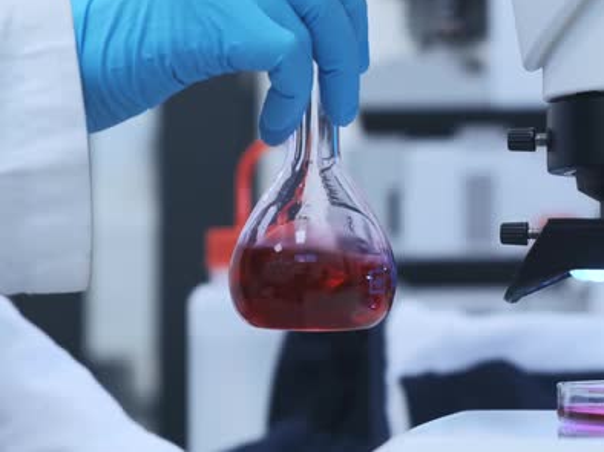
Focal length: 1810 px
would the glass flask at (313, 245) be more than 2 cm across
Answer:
Yes.
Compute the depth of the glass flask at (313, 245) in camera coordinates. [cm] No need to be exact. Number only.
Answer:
68
